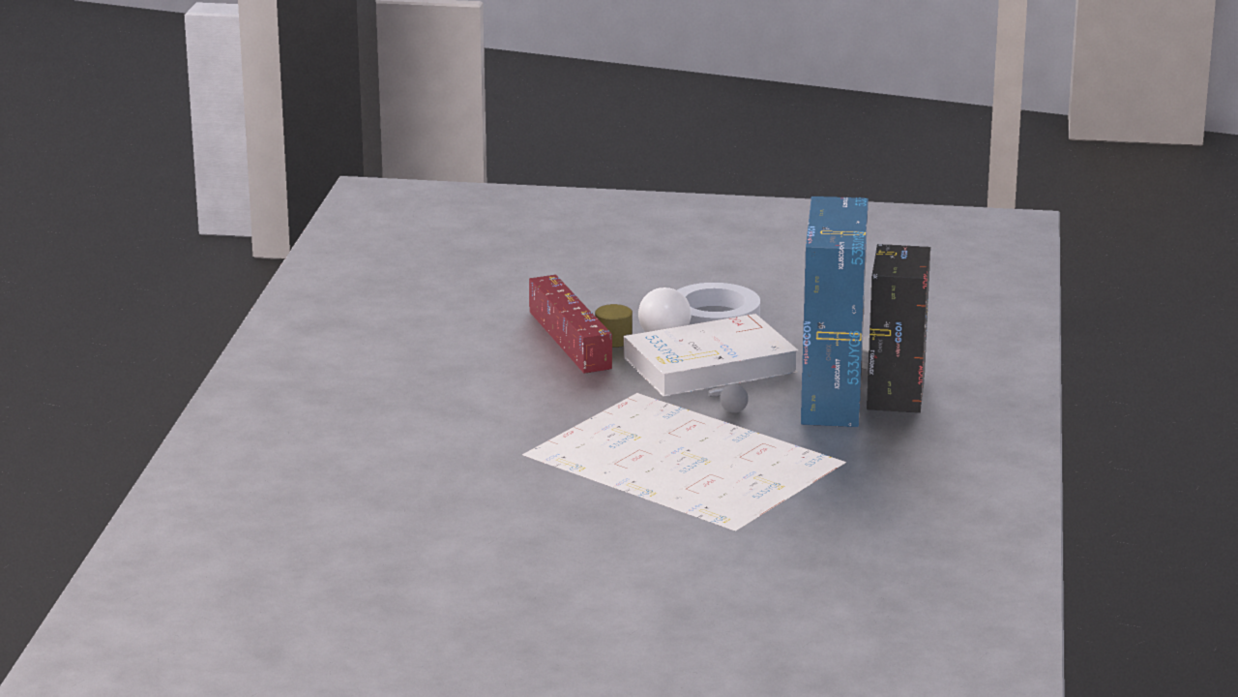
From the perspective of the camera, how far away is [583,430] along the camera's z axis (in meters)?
3.183

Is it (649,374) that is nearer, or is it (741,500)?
(741,500)

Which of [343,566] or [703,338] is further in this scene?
[703,338]

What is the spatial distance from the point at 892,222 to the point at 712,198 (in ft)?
0.846

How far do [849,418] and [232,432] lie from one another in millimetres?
707

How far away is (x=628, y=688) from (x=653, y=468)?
0.475 metres

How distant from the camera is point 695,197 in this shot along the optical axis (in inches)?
152.18

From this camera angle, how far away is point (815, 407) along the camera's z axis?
3184 mm

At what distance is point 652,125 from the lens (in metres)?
6.280

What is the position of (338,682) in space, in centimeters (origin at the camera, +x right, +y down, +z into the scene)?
(-27.0, 32.1, 267.1)

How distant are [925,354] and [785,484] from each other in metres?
0.313

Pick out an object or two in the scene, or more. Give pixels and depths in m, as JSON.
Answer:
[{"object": "book", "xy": [710, 354], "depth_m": 3.305}]

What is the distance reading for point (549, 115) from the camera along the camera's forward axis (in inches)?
249.67

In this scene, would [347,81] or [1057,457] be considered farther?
[347,81]

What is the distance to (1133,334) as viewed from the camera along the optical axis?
520.1 cm

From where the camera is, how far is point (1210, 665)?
4091 mm

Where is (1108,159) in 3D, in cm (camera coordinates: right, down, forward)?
(107.1, -41.3, 607.3)

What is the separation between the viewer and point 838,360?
315.8 centimetres
